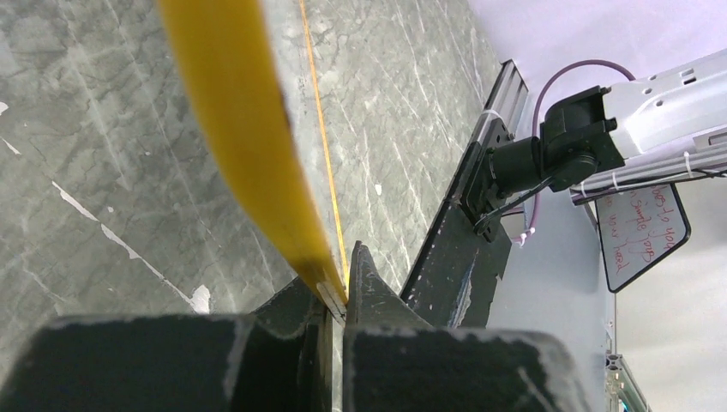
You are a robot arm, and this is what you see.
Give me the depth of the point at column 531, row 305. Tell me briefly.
19.6 in.
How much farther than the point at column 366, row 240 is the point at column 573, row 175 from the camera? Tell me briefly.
About 3.3 in further away.
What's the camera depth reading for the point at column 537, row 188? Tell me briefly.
It's about 16.9 in away.
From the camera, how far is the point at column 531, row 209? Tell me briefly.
It's about 22.3 in away.
